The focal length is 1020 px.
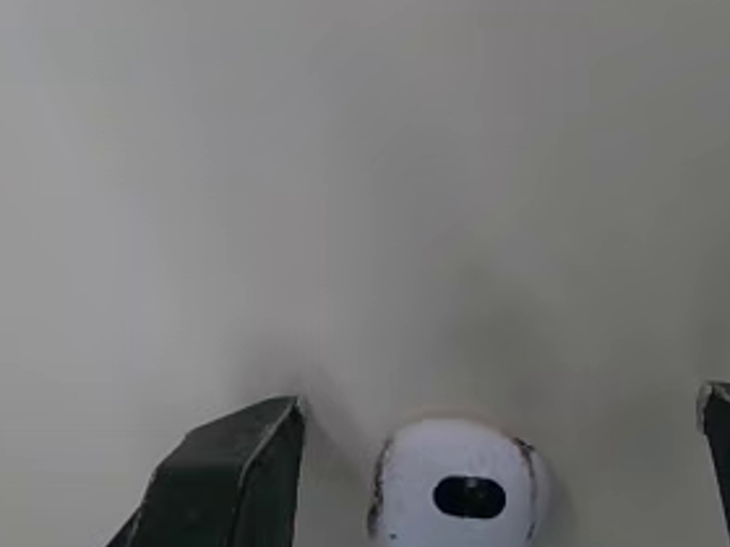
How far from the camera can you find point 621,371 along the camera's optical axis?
0.333 ft

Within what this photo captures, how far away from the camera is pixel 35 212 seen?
100 millimetres

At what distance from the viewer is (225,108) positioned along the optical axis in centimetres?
9.7

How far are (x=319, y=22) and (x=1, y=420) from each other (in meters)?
0.052

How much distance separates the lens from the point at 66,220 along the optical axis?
100mm

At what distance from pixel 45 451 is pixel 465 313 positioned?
0.150ft

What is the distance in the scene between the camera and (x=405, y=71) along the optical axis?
0.315 feet

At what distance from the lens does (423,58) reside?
0.314 ft

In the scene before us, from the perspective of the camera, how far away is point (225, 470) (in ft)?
0.263

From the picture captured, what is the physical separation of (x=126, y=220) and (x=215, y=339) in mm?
15

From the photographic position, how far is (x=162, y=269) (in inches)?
3.98

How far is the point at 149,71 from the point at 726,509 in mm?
69

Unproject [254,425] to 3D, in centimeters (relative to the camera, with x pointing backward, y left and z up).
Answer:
(-9.3, 1.0, -1.4)

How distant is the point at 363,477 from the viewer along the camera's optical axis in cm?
10.4

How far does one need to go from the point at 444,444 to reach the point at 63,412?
0.039m

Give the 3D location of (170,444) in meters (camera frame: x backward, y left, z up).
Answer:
(-0.105, 0.020, -0.018)

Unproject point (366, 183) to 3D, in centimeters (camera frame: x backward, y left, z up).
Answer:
(-9.8, 0.0, 0.9)
